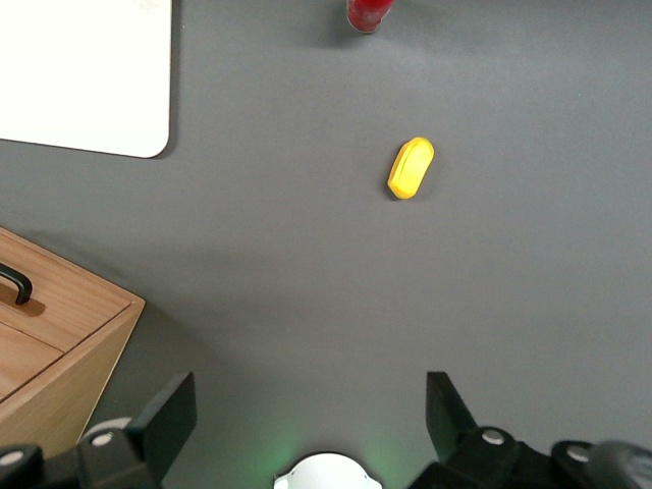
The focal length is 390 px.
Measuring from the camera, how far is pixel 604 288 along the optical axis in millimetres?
595

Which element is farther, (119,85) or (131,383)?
(131,383)

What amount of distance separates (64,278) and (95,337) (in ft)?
0.392

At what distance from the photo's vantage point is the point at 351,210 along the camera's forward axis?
0.560m

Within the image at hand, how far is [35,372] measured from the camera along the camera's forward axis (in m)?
0.393

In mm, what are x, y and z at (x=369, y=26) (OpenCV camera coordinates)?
(47, -266, 475)

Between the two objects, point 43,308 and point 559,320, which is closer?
point 43,308

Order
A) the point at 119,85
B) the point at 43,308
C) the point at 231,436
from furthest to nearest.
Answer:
the point at 231,436, the point at 119,85, the point at 43,308

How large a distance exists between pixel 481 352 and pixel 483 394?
78 millimetres

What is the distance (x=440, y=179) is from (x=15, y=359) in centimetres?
53.9

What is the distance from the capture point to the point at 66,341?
0.446 m

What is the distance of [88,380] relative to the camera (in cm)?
51.1

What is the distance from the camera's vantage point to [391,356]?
62.2 cm

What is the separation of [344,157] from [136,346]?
437 mm

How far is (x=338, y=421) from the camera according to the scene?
0.653 m

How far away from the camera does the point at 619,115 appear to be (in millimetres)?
528

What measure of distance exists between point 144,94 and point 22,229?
0.893ft

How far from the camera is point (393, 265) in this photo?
58.2 centimetres

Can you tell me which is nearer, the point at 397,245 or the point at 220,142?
the point at 220,142

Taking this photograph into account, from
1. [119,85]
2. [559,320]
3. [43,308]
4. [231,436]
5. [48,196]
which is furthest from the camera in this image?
[231,436]

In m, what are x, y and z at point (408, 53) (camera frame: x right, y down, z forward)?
(0.100, -0.248, 0.506)

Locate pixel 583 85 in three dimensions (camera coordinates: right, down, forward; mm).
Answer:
(336, -213, 517)

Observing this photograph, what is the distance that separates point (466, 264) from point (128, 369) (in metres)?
0.554
